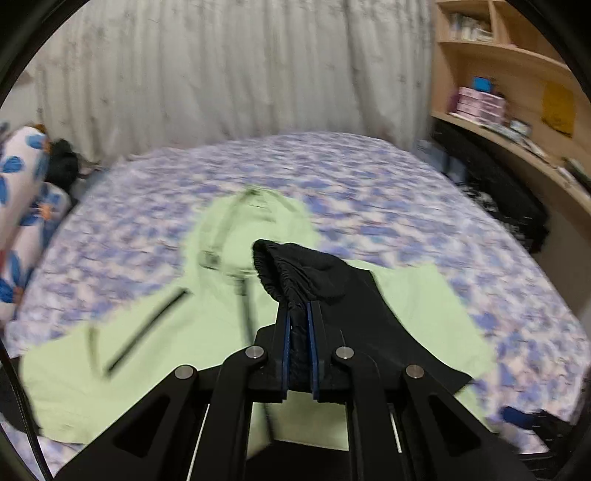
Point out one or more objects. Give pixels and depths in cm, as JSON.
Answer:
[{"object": "single light green jacket", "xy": [147, 333], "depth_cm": 26.7}]

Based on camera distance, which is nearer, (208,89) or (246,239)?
(246,239)

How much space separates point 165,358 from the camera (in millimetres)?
246

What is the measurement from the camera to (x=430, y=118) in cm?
101.7

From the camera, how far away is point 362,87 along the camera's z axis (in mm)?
978

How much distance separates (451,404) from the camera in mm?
47

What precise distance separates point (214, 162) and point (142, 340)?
66.7cm

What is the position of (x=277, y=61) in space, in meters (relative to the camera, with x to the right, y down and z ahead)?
(-0.081, -0.932, 0.838)

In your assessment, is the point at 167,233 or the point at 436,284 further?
the point at 167,233

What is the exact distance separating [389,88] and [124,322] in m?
1.35

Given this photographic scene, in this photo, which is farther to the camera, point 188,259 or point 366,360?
point 188,259

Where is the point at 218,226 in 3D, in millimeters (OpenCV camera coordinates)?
(-147, -48, 427)

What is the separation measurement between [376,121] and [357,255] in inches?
41.79

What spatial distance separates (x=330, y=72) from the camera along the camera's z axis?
2.970 feet

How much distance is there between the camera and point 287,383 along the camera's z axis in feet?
0.22

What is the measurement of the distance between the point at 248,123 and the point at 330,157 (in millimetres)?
599

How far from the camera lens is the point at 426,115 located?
0.99 m

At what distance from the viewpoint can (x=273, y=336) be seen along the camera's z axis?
0.09m
